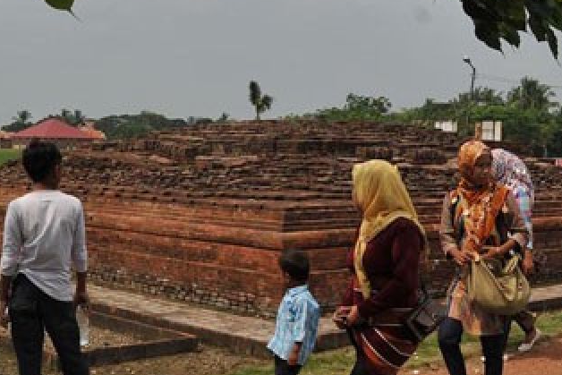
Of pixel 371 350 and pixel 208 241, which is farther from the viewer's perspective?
pixel 208 241

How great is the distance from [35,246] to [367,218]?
1709 millimetres

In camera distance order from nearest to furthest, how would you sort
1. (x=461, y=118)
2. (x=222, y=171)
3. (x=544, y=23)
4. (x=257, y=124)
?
1. (x=544, y=23)
2. (x=222, y=171)
3. (x=257, y=124)
4. (x=461, y=118)

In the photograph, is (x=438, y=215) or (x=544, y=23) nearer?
(x=544, y=23)

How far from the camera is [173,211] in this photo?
9739 millimetres

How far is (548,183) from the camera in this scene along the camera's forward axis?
44.2 ft

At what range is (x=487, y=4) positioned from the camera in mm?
2754

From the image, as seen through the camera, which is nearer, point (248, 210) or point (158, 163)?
point (248, 210)

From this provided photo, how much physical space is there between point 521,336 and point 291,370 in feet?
10.1

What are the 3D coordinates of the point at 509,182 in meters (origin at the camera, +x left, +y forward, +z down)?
(-1.46, 5.91, -0.04)

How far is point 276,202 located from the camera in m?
9.10

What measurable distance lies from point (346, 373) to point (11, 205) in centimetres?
274

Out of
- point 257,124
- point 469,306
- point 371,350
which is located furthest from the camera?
point 257,124

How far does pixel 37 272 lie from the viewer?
444cm

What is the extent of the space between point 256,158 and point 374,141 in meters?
2.88

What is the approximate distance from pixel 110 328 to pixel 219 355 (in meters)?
1.52

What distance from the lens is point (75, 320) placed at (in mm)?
4559

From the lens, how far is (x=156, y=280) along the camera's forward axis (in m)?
9.60

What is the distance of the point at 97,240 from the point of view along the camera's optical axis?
10564 millimetres

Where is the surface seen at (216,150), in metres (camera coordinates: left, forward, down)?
(1.04, 14.76, -0.59)

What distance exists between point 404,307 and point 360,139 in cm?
1190

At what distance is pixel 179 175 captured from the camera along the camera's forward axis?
1203cm

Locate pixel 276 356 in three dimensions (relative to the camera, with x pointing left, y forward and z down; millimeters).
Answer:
(22, 4913, 896)
